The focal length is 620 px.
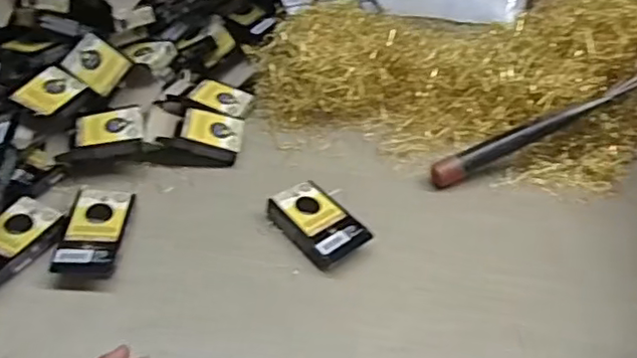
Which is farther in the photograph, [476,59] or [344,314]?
[476,59]

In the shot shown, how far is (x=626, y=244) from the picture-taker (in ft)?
2.04

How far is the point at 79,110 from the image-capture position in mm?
647

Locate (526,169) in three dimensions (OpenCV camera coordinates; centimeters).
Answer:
(23.5, -1.1, 69.1)

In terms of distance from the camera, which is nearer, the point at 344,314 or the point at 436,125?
the point at 344,314

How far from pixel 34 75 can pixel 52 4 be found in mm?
98

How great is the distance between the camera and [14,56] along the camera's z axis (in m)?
0.65

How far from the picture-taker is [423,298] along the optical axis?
0.56 metres

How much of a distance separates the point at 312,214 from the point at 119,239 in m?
0.18

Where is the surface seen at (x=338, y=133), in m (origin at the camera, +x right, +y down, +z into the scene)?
(0.023, -0.053, 0.715)

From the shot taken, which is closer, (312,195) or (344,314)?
(344,314)

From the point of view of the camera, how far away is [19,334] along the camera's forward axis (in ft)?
1.65

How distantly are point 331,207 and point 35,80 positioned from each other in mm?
327

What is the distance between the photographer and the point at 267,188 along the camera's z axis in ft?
2.12

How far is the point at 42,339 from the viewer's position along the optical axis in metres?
0.50

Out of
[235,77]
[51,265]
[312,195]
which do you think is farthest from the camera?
[235,77]

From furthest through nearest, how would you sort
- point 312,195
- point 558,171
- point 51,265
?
point 558,171 → point 312,195 → point 51,265

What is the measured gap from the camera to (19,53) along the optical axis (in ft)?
2.14

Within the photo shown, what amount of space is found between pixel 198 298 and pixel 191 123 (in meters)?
0.20

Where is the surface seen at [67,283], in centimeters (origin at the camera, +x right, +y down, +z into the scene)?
(-21.4, 8.9, 53.3)

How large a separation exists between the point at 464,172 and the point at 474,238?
82 mm

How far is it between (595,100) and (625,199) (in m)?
0.11

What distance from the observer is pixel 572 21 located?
0.71 m
